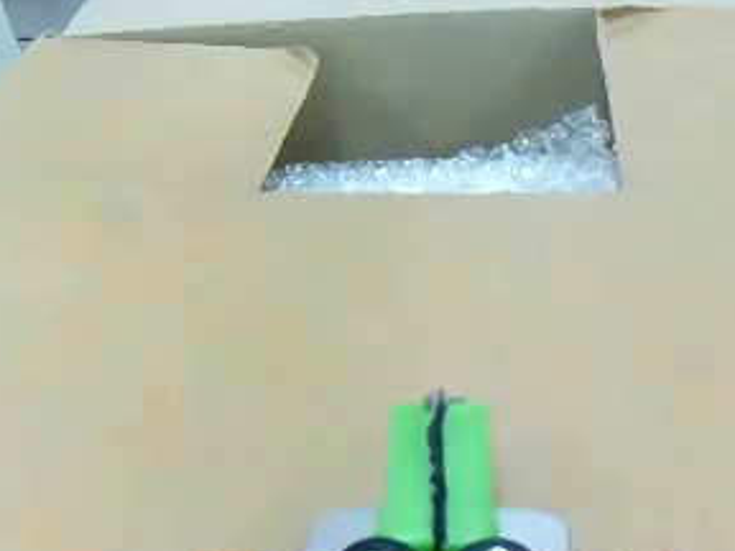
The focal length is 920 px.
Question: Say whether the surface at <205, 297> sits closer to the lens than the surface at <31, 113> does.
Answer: yes

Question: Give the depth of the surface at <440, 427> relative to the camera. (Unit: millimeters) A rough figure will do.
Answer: roughly 141 mm

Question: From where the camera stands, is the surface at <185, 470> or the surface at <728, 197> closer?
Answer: the surface at <185, 470>

